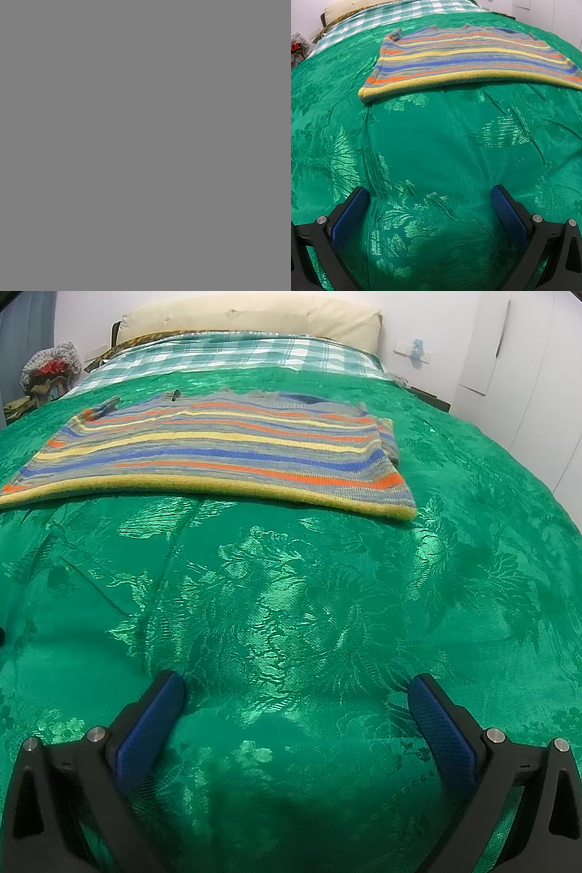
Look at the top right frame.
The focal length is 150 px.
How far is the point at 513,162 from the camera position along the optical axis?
0.300 ft

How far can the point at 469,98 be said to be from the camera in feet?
0.42

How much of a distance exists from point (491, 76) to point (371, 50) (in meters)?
0.28

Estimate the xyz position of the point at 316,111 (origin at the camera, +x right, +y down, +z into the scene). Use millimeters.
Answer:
(-165, -48, 147)

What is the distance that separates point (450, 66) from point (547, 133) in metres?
0.13

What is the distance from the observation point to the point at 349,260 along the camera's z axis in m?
0.06

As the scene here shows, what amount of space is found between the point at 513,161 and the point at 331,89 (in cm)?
25.4

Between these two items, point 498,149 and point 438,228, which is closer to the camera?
point 438,228

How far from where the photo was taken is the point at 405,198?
0.283ft

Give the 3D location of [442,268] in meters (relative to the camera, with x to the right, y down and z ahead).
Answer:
(0.005, 0.071, 0.063)

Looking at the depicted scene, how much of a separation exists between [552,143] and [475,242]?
9.7 centimetres

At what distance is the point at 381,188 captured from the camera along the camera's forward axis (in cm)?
9.0

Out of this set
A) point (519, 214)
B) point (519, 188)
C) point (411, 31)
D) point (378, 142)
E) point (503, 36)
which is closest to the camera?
point (519, 214)

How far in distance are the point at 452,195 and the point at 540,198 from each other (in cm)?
6.3

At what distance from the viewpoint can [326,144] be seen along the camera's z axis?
4.39 inches

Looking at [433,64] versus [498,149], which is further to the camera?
[433,64]

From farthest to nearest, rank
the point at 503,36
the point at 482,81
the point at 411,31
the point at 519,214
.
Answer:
the point at 411,31 → the point at 503,36 → the point at 482,81 → the point at 519,214

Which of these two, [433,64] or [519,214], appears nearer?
[519,214]

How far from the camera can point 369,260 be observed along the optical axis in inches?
2.57

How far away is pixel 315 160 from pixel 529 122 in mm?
196

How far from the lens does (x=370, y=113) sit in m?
0.13

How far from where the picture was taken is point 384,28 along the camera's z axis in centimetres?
49.7

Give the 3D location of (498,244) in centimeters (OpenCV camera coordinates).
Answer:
(3.9, 5.9, 6.8)
